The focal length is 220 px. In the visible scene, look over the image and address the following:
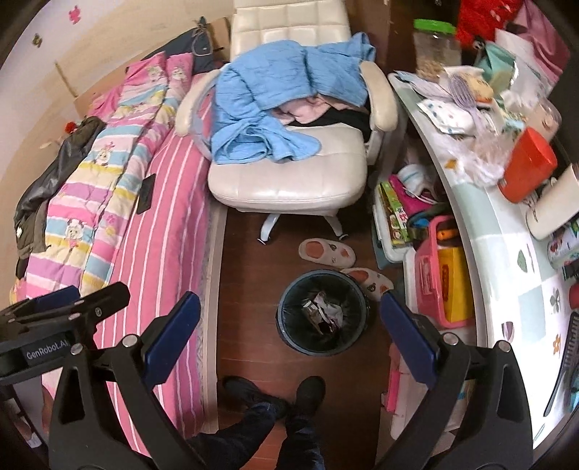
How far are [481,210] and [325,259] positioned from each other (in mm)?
720

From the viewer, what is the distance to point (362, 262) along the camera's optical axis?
0.982m

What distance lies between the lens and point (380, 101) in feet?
1.541

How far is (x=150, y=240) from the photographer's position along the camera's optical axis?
0.605 m

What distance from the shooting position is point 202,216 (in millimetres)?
760

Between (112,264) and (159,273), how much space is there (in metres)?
0.249

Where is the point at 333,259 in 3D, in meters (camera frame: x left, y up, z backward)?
(-0.185, -0.121, -0.946)

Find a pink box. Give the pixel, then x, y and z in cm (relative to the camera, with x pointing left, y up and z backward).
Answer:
[434,274], at (-32.0, -9.7, -41.2)

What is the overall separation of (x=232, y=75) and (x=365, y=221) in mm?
876

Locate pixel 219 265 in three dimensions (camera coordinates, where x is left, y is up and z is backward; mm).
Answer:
(287, -143, -871)

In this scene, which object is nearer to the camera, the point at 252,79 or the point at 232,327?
the point at 252,79

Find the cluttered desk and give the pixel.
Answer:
[507, 274]

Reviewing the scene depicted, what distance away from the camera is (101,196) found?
60.2cm

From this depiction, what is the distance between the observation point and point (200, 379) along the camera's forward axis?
0.596m

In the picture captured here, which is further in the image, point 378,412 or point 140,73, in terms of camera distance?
point 140,73

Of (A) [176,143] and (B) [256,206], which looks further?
(A) [176,143]

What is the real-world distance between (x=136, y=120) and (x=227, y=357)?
1137 millimetres

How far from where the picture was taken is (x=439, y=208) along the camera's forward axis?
1.736ft

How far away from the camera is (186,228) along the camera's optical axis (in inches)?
26.02
